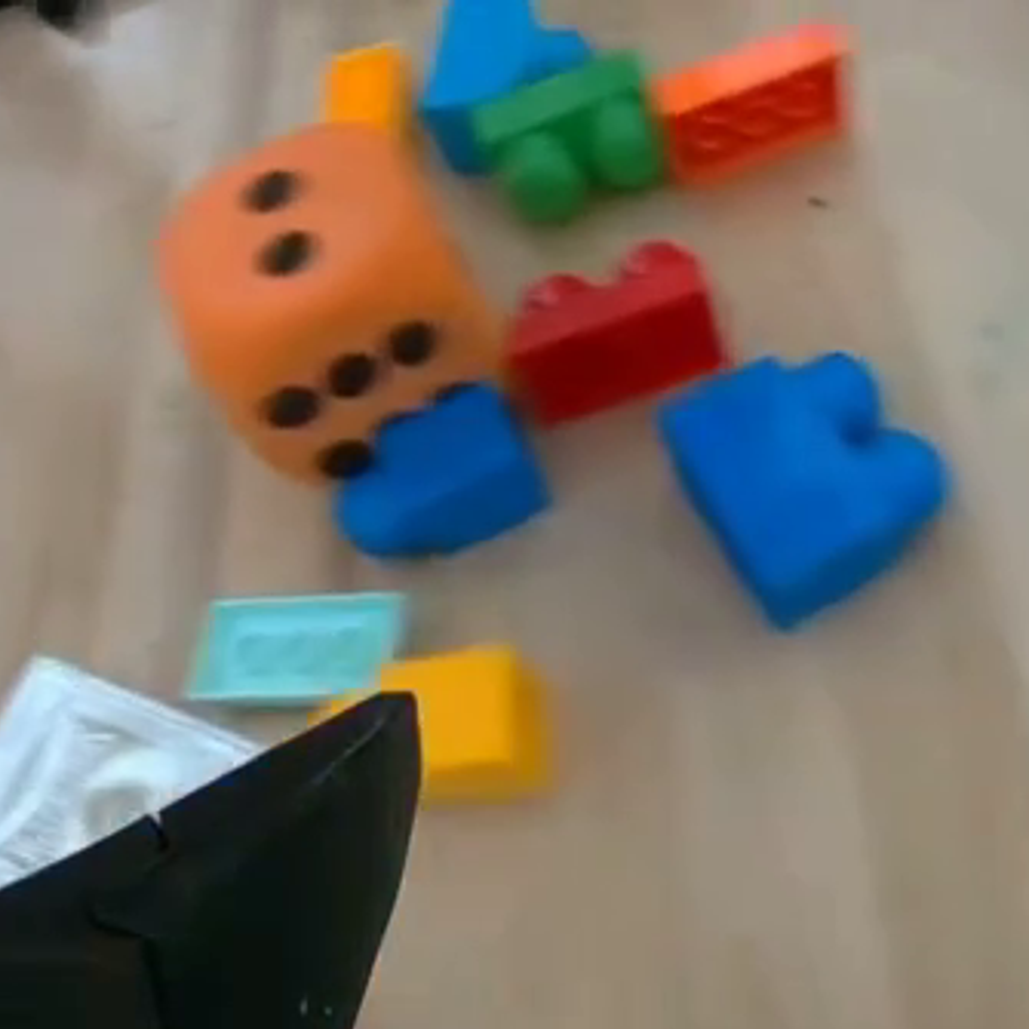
Quick check: width of the red block at 615,339?
(A) 37 mm
(B) 19 mm
-> (A)
the orange die at 336,324 how wide
(A) 257 mm
(B) 43 mm
(C) 78 mm
(D) 142 mm
-> (C)
What does the red block at 615,339 measure lengthwise?
(A) 61 mm
(B) 187 mm
(C) 107 mm
-> (A)
From the camera's point of view, is the small yellow block at 370,96 or the small blue block at 815,486 farther away?
(A) the small yellow block
(B) the small blue block
-> (A)
